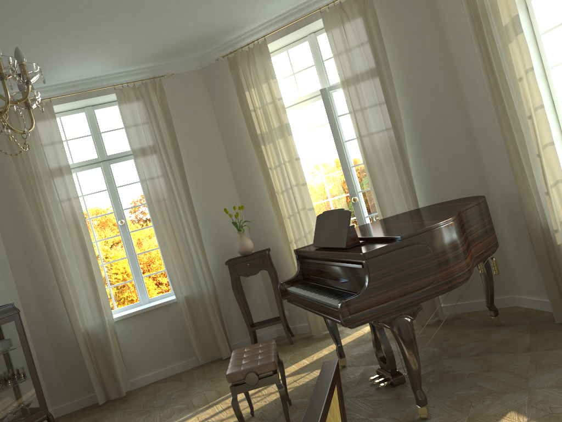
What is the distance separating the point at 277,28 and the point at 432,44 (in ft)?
5.71

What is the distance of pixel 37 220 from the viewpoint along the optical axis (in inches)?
210

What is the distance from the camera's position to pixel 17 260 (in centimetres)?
541

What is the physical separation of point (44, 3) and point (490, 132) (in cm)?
394

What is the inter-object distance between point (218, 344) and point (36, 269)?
2221mm

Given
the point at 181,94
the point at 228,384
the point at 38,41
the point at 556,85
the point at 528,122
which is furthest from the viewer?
the point at 181,94

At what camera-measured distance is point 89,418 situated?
506cm

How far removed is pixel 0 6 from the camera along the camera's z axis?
366cm

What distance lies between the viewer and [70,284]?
5399mm

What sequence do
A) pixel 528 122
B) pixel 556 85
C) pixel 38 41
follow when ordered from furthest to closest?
pixel 38 41 → pixel 556 85 → pixel 528 122

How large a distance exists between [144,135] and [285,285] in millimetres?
2596

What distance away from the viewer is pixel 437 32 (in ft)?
15.6

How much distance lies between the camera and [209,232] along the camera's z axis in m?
5.99

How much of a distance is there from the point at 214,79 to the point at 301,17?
141 centimetres

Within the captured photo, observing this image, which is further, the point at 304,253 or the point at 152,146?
the point at 152,146

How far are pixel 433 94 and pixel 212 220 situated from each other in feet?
9.61

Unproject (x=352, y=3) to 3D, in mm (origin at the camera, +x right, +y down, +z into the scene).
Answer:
(724, -2100, 4920)

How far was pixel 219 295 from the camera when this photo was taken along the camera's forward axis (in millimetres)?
5978

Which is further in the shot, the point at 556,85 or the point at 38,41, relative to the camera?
the point at 38,41

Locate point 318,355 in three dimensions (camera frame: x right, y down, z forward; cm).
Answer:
(38, 148, 499)

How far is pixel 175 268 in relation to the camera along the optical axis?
572 centimetres

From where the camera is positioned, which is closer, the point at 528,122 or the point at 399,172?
the point at 528,122

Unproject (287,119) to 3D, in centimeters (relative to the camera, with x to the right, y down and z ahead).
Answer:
(7, -102, 544)
